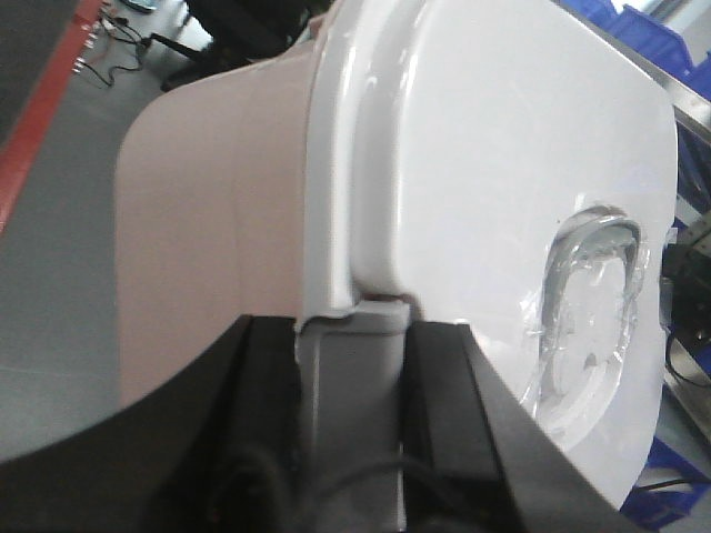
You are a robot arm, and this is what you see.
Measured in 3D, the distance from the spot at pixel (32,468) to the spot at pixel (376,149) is 0.08 meters.
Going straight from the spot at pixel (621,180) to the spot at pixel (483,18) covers 0.11 meters.
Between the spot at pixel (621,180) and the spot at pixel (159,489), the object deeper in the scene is the spot at pixel (621,180).
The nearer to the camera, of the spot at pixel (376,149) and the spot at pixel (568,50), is the spot at pixel (376,149).
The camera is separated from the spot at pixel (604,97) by 0.19 meters.
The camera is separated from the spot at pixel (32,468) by 0.06 meters.
